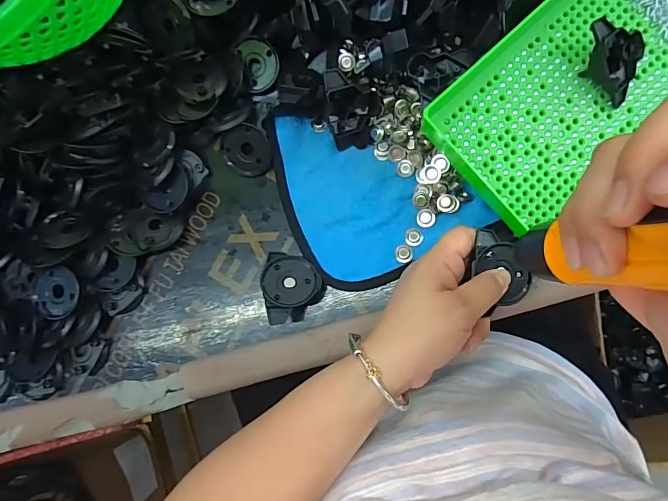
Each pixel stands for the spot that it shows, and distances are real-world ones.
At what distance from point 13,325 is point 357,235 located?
0.943 ft

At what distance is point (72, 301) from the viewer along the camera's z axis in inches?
14.03

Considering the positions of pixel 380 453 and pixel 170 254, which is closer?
pixel 380 453

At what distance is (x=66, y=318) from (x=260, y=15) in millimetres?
291

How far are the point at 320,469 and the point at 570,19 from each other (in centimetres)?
35.9

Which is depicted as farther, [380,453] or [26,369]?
[26,369]

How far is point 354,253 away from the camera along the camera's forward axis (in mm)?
338

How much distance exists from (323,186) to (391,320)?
0.135 m

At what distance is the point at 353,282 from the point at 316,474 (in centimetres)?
13.8

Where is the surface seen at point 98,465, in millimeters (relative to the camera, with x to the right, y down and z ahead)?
(-286, 264, 546)

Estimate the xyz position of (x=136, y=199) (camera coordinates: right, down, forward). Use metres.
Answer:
(-0.163, -0.043, 0.367)

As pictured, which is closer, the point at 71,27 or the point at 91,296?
the point at 71,27

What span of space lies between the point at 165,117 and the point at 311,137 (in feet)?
0.386

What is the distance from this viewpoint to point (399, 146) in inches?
13.14

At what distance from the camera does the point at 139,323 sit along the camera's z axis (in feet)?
1.205

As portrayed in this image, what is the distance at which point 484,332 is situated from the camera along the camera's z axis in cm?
28.4

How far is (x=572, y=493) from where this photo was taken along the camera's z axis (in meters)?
0.227

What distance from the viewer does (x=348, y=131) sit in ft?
1.106

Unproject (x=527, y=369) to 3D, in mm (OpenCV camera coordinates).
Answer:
(174, 107, 361)

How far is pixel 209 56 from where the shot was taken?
0.343 meters

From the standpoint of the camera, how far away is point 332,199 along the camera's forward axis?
1.126 feet
